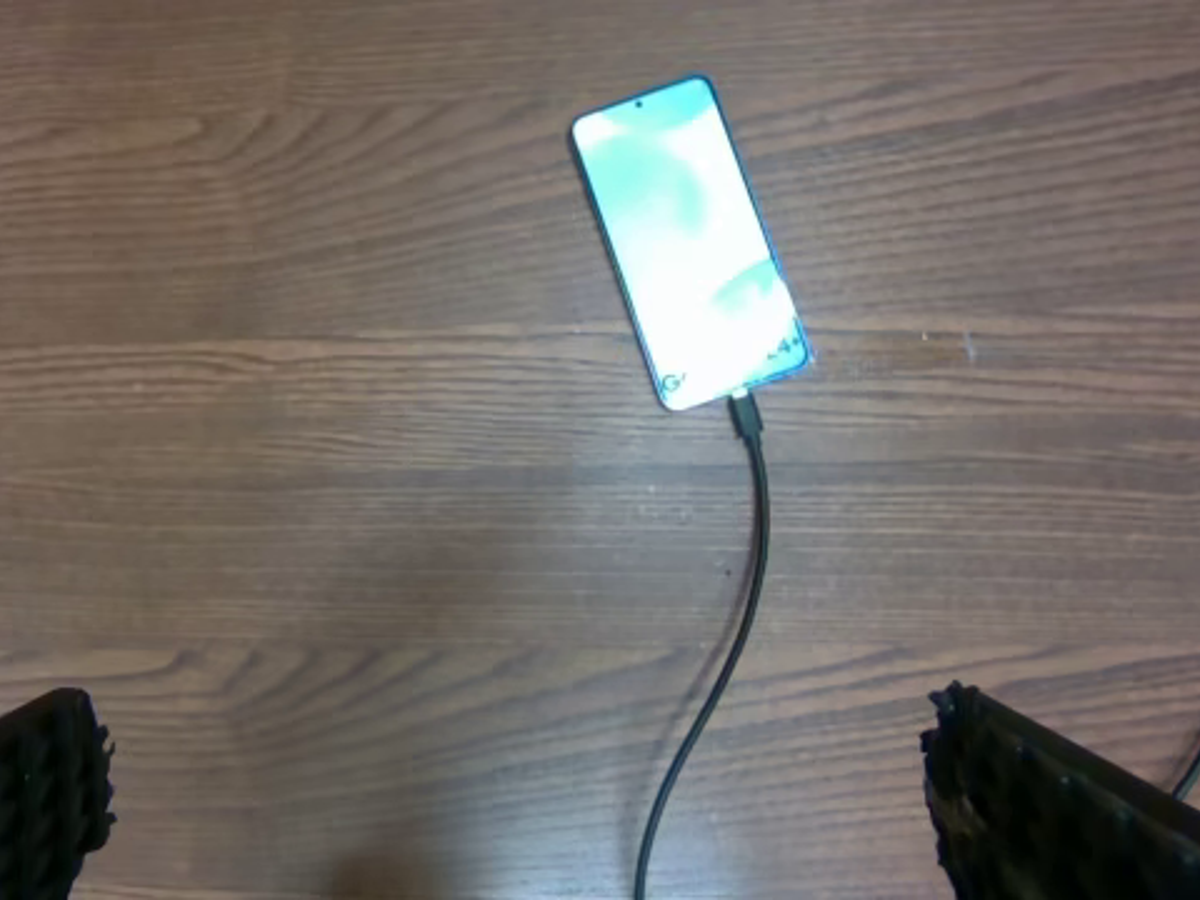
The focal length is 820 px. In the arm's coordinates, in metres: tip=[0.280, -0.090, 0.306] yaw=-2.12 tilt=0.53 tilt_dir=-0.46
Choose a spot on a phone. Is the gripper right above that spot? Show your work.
Phone: at (706, 291)
Where the gripper would land: (526, 565)
Offset right in the image: about 0.089 m
Offset up in the image: about 0.135 m
Image right, in the arm's axes = (cos(yaw), sin(yaw)) = (cos(-2.12), sin(-2.12)) = (-0.522, -0.853)
Image up, in the arm's axes = (-sin(yaw), cos(yaw)) = (0.853, -0.522)
Move = offset right * image right + offset up * image up = 0.089 * (-0.522, -0.853) + 0.135 * (0.853, -0.522) = (0.069, -0.146) m
New position = tip + move = (0.280, -0.090) + (0.069, -0.146) = (0.349, -0.236) m
Length of the move = sqrt(0.069^2 + (-0.146)^2) = 0.161 m
Lined up (within 0.02 m)? 0.161 >= 0.02, so no
